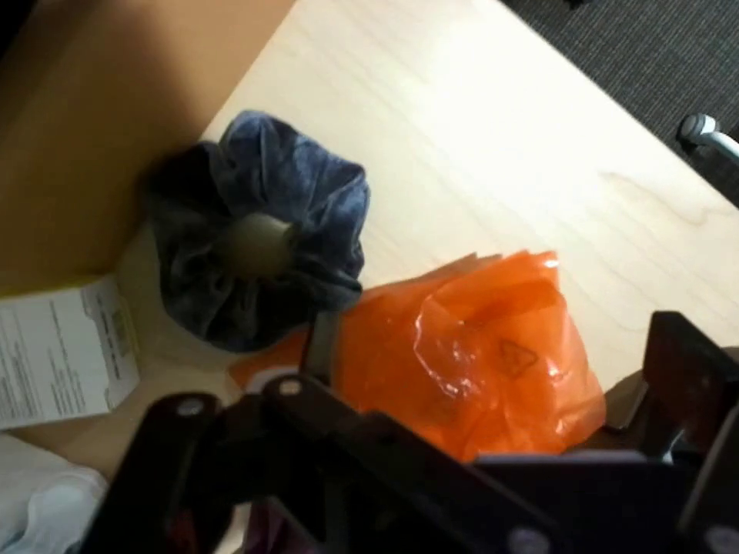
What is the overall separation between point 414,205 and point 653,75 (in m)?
0.945

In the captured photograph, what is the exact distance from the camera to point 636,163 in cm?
24.7

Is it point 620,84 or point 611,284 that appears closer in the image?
point 611,284

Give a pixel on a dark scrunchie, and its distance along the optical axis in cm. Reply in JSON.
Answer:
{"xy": [291, 178], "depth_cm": 22.0}

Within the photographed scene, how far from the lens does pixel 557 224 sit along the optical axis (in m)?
0.250

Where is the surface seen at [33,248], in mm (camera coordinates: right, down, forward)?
(-113, -10, 196)

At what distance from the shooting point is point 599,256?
0.254 m

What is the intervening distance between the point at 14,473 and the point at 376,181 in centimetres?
20.5

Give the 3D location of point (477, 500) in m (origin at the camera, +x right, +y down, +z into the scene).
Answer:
(0.015, 0.030, 0.076)

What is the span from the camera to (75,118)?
177mm

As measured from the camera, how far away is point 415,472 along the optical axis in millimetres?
85

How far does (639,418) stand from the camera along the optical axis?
0.266 meters

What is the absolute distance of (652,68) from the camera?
985 mm

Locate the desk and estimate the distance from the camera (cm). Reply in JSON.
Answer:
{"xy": [495, 169], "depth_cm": 24.5}

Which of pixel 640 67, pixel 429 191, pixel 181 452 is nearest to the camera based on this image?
pixel 181 452

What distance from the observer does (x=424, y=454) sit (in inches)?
3.50

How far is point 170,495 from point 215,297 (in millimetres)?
143

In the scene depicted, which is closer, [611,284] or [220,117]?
[220,117]

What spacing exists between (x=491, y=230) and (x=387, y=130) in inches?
2.49
